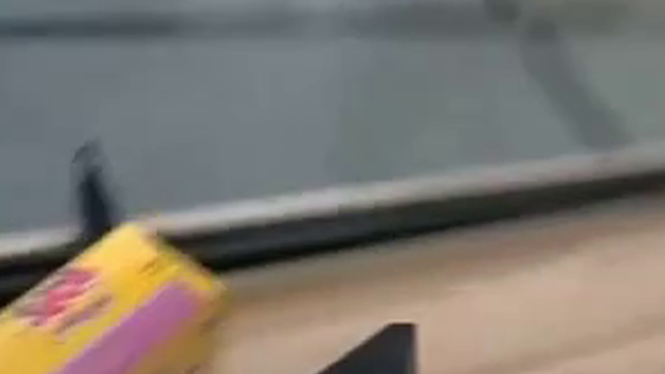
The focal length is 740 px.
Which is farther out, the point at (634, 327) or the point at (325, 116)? the point at (325, 116)
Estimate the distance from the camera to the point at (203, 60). about 1922 millimetres
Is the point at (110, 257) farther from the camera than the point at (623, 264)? no
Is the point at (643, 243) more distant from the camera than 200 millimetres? yes
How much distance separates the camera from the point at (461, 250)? about 430 millimetres
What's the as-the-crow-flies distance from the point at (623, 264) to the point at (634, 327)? about 48 millimetres
